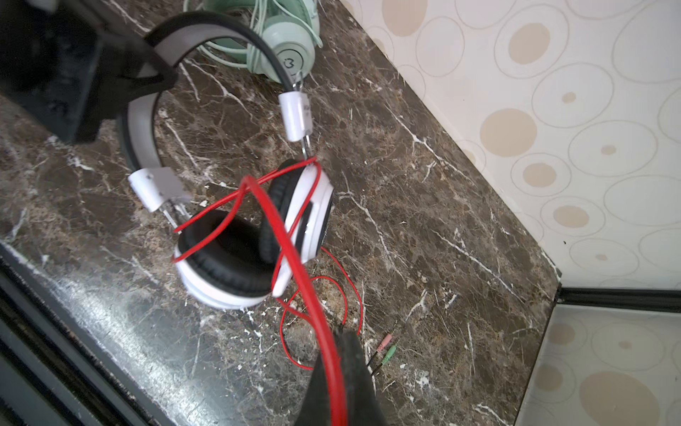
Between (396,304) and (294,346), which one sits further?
(396,304)

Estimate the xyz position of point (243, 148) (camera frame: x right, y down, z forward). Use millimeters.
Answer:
(-163, -97, 406)

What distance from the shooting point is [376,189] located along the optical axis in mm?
477

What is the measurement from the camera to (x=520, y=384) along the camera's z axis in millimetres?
482

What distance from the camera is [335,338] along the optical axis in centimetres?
38.2

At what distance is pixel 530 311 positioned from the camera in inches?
21.30

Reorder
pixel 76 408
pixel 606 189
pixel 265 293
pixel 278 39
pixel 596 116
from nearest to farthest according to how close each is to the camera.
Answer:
pixel 265 293
pixel 76 408
pixel 278 39
pixel 596 116
pixel 606 189

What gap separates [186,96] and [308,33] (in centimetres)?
22.3

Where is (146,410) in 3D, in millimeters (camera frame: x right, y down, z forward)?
(-237, 230, 292)

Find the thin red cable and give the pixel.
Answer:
(280, 228)

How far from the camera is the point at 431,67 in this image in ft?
1.760

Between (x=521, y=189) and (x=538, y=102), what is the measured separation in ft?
0.633

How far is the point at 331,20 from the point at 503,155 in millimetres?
488

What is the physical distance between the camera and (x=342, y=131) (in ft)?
1.584

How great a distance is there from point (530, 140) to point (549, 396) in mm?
511

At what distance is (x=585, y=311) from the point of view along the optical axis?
0.582 m

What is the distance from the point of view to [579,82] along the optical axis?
39.4 cm

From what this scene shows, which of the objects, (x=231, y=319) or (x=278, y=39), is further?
(x=278, y=39)
